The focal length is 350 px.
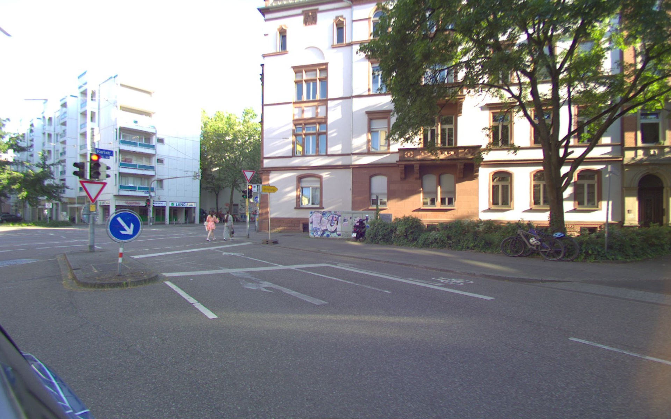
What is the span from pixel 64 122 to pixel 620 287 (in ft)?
214

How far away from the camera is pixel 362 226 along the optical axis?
58.0 feet

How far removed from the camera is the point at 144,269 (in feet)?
26.7

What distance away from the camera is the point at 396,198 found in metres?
24.0

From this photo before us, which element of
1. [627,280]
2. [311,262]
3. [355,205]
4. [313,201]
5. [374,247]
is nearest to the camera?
[627,280]

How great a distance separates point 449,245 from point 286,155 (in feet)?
51.5

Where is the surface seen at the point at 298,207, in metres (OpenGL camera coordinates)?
(-2.36, 0.09, -26.17)

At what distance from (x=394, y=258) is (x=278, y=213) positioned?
50.6 feet

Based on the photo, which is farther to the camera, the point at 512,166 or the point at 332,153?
the point at 332,153

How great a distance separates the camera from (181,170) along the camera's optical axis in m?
50.7

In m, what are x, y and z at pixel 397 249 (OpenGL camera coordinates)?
(2.97, -1.75, -15.40)

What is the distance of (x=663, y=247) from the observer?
12.3m

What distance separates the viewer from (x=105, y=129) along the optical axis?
45.0 metres

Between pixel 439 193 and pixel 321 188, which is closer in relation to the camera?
pixel 439 193

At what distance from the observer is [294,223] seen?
2606cm

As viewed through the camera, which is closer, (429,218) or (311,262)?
(311,262)

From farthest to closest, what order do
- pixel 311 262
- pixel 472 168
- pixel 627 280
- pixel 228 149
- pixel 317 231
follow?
pixel 228 149 > pixel 472 168 > pixel 317 231 > pixel 311 262 > pixel 627 280

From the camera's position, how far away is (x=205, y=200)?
6886 cm

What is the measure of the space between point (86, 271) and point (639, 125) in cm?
2735

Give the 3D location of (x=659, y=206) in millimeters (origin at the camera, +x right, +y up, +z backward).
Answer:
(19220, 128, -20322)

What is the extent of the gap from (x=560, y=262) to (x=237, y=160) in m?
63.2

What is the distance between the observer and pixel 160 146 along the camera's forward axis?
159 feet

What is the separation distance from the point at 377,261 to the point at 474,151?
13538 millimetres
